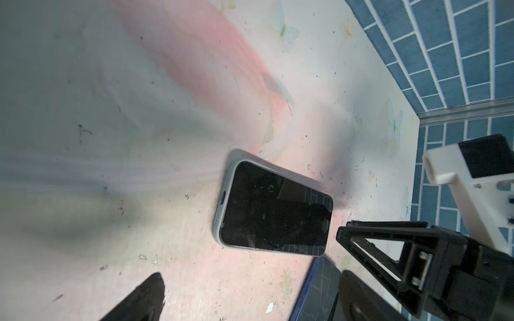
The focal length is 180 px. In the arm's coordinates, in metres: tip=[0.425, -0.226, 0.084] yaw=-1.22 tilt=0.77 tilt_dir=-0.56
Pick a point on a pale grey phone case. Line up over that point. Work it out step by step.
Pale grey phone case: at (219, 211)
Spot straight below the gripper: (198, 240)
Error right in the image ≈ 0.016 m
Error up in the image ≈ 0.021 m
Image right, in the arm's axes = (cos(yaw), sin(yaw)) = (cos(-1.22), sin(-1.22)) = (0.344, -0.939)
Image up, in the arm's axes = (-sin(yaw), cos(yaw)) = (0.939, 0.344)
Move = error right * image right + error up * image up = 0.016 * (0.344, -0.939) + 0.021 * (0.939, 0.344) = (0.025, -0.008) m
Target = tip + move = (0.425, -0.226) + (0.025, -0.008) = (0.450, -0.234) m
Distance to move = sqrt(0.025^2 + (-0.008)^2) = 0.026 m
Lined up before moving (within 0.02 m)? 0.026 >= 0.02, so no
